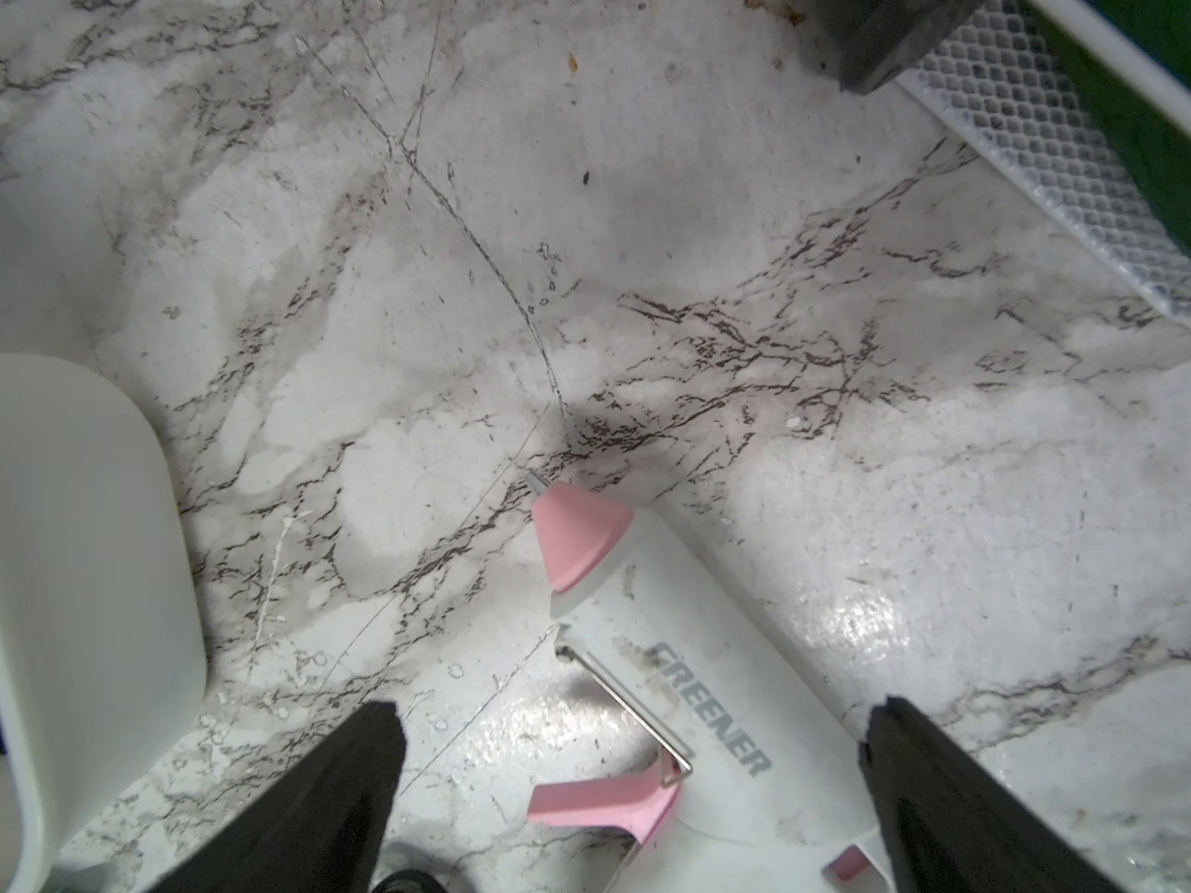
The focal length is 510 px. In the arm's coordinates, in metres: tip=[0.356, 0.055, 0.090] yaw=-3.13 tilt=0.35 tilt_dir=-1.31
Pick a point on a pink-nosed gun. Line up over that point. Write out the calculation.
Pink-nosed gun: at (682, 618)
Spot straight below the gripper: (651, 630)
Gap right in the picture ≈ 0.008 m
Gap up in the picture ≈ 0.003 m
Picture right, in the arm's axes = (cos(yaw), sin(yaw)) = (cos(-3.13), sin(-3.13)) = (-1.000, -0.012)
Picture up, in the arm's axes = (-sin(yaw), cos(yaw)) = (0.012, -1.000)
Move = gap right · picture right + gap up · picture up = 0.008 · (-1.000, -0.012) + 0.003 · (0.012, -1.000) = (-0.008, -0.003) m
New position = tip + move = (0.356, 0.055) + (-0.008, -0.003) = (0.348, 0.052) m
Distance to move = √((-0.008)² + (-0.003)²) = 0.009 m
Lined up to begin with (within 0.02 m)? 0.009 < 0.02, so yes
